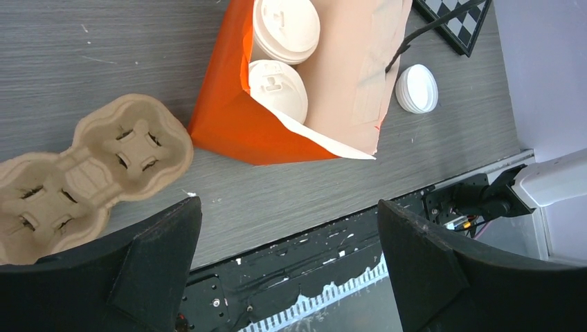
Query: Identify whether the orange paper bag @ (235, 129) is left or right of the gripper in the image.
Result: left
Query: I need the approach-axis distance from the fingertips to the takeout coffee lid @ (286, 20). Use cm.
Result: 26.5 centimetres
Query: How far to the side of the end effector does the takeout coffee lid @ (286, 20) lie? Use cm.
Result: left 0.6 centimetres
